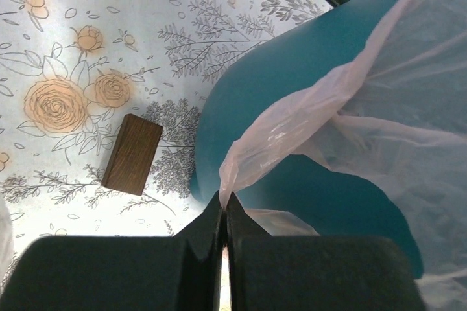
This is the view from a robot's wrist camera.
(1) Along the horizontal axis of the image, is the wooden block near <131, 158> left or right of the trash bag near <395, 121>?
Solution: left
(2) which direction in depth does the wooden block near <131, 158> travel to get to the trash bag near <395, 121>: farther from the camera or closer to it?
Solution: closer
